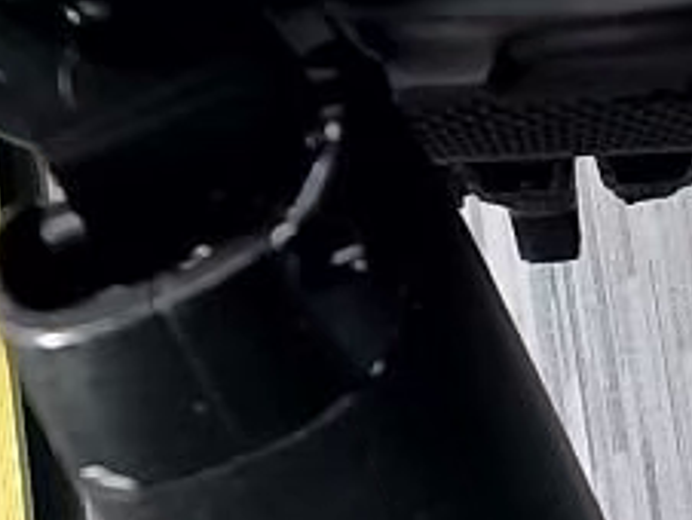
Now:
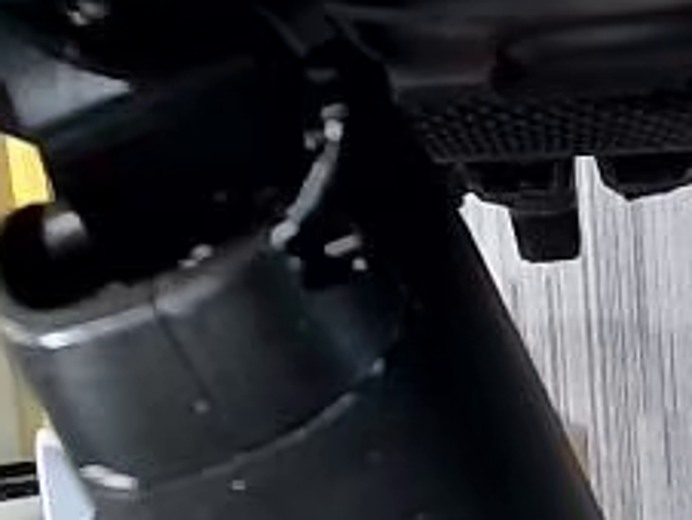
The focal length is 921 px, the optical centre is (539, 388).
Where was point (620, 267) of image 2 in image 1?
hidden
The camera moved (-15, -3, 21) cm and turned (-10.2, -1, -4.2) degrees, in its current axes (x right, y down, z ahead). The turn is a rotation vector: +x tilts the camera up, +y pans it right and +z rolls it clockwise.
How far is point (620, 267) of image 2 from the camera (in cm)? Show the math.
In image 1: hidden, so can't triangulate
Estimated depth ≈ 92.1 cm
